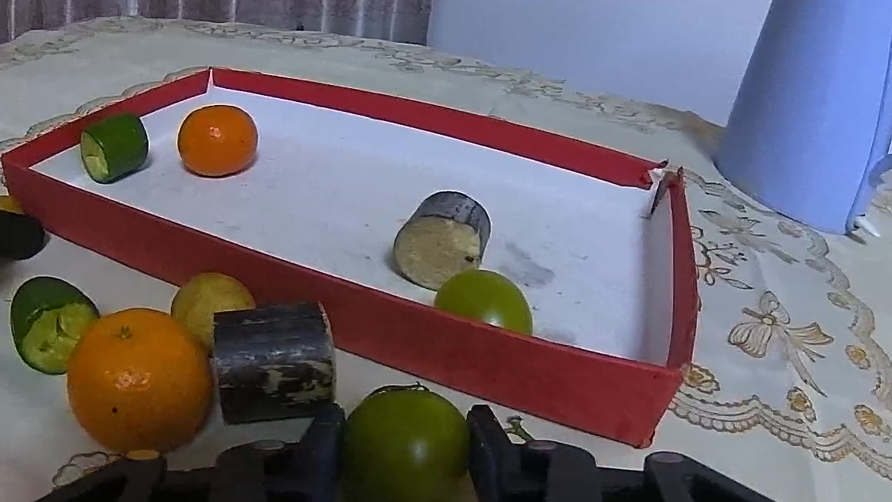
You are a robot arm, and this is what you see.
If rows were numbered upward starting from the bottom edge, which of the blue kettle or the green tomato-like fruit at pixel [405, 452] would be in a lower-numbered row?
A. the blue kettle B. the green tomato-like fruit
B.
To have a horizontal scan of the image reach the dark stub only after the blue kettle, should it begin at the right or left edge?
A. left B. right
B.
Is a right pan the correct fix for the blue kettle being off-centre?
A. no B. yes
B.
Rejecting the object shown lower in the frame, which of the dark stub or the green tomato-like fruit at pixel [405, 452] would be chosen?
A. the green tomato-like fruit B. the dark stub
B.
